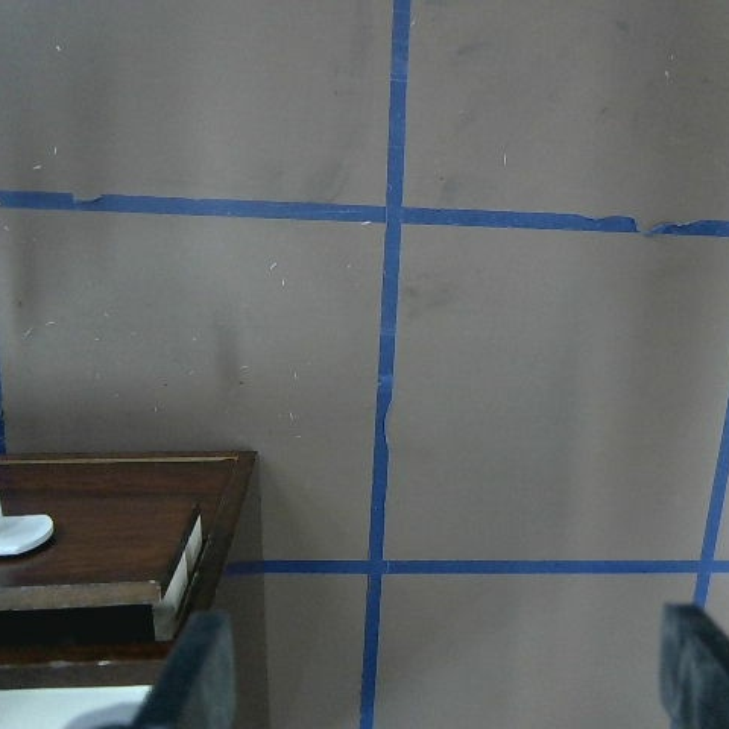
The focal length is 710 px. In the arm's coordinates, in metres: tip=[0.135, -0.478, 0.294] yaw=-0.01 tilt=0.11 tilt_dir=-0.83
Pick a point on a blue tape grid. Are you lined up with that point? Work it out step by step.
Blue tape grid: at (705, 577)
Going straight down, the gripper lands at: (373, 371)
Gap right in the image ≈ 0.237 m
Gap up in the image ≈ -0.164 m
Image right, in the arm's axes = (cos(yaw), sin(yaw)) = (cos(-0.01), sin(-0.01)) = (1.000, -0.010)
Image up, in the arm's axes = (-sin(yaw), cos(yaw)) = (0.010, 1.000)
Move = gap right × image right + gap up × image up = 0.237 × (1.000, -0.010) + (-0.164) × (0.010, 1.000) = (0.235, -0.166) m
Target = tip + move = (0.135, -0.478) + (0.235, -0.166) = (0.370, -0.644) m
Length of the move = √(0.235² + (-0.166)²) = 0.288 m
Lined up (within 0.02 m)? 0.288 ≥ 0.02, so no
